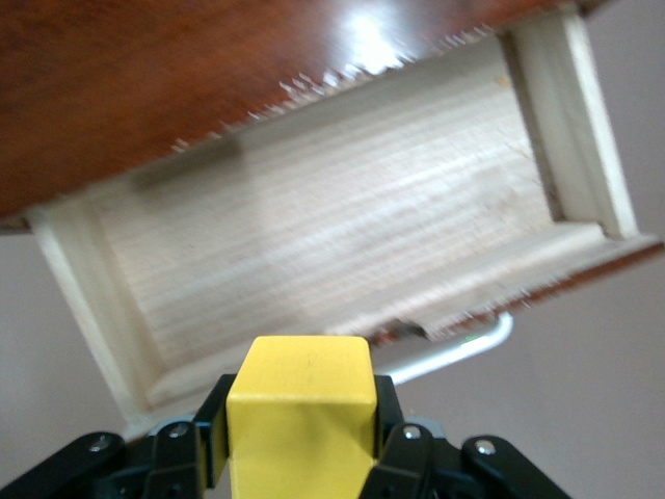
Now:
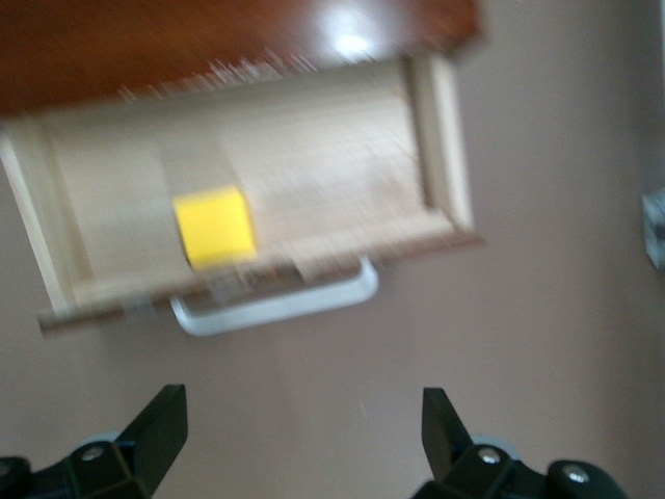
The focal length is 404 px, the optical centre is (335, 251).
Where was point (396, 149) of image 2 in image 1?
[510, 153]
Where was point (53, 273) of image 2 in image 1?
[122, 382]
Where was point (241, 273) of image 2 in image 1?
hidden
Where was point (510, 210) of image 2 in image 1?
[637, 200]
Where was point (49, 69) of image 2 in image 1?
[83, 134]
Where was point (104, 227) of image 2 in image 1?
[171, 309]
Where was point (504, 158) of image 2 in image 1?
[619, 138]
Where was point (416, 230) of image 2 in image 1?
[568, 254]
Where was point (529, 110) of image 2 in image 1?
[642, 74]
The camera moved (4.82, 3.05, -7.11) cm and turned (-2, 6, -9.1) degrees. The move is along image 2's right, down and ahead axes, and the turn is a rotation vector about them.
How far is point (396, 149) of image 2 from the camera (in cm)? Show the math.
Same point in image 1: (510, 153)
Lens distortion: small
Corrected for the turn = (510, 153) rotated by (2, -6, 9.1) degrees = (477, 167)
Parallax in x = 477 − 396 = 81 px
Pixels from centre = 477 − 335 = 142 px
Depth = (focal length × move right − pixels from centre × move ahead) ÷ parallax = (404 × 4.82 − 142 × (-7.11)) ÷ 81 = (1947.28 − (-1009.62)) ÷ 81 = 2956.9 ÷ 81 = 36.5 cm
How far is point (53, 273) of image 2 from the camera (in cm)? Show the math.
Same point in image 1: (122, 382)
Lens distortion: small
Corrected for the turn = (122, 382) rotated by (2, -6, 9.1) degrees = (49, 334)
Parallax in y = 334 − 273 = 61 px
Pixels from centre = 334 − 251 = 83 px
Depth = (focal length × move down − pixels from centre × move ahead) ÷ parallax = (404 × 3.05 − 83 × (-7.11)) ÷ 61 = (1232.2 − (-590.13)) ÷ 61 = 1822.33 ÷ 61 = 29.9 cm
